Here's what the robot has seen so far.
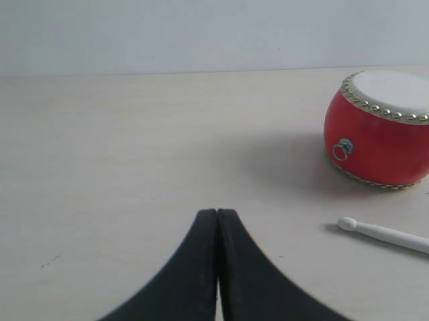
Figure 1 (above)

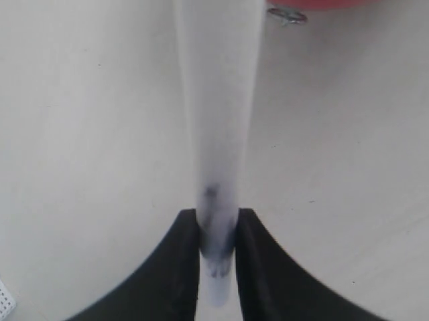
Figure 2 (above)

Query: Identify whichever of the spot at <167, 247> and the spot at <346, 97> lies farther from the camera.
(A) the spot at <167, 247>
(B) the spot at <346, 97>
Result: B
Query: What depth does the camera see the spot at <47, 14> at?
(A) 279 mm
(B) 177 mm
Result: A
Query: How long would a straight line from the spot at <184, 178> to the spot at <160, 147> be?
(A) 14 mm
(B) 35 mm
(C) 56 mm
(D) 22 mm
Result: B
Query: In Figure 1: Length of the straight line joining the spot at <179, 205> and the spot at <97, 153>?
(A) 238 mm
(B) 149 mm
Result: B
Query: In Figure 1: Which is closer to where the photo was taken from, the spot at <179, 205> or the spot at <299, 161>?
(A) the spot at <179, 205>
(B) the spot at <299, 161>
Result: A
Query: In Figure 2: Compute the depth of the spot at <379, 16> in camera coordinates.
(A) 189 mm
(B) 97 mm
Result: A
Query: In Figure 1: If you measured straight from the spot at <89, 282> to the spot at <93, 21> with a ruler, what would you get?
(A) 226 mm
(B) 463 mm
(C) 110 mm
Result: B
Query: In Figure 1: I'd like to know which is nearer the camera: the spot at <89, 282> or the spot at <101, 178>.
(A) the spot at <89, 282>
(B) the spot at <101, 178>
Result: A
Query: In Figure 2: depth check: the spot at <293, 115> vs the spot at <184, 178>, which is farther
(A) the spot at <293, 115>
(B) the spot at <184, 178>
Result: B
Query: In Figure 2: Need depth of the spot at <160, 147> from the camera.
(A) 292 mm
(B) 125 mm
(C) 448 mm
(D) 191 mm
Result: A
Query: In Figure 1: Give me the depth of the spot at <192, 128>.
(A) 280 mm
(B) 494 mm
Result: B
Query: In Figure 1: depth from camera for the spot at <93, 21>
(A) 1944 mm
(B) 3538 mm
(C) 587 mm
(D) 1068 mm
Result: C
